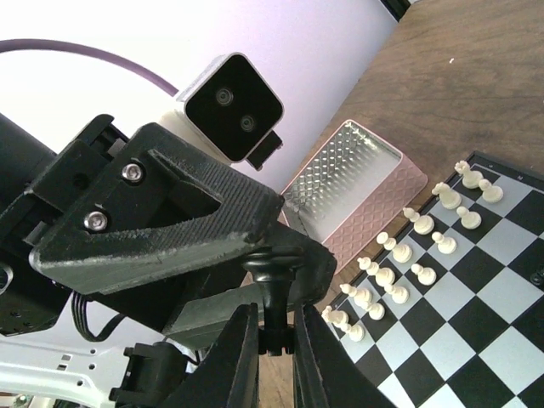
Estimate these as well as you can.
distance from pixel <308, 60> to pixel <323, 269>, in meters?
approx 0.667 meters

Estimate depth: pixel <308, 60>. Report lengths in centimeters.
The depth is 68.3 centimeters.

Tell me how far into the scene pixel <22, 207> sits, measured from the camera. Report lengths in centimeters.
The depth is 11.9 centimeters.

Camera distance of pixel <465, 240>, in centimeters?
29.3 centimeters from the camera.

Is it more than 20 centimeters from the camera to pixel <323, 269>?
No

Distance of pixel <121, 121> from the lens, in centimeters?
That's 59.3 centimeters.

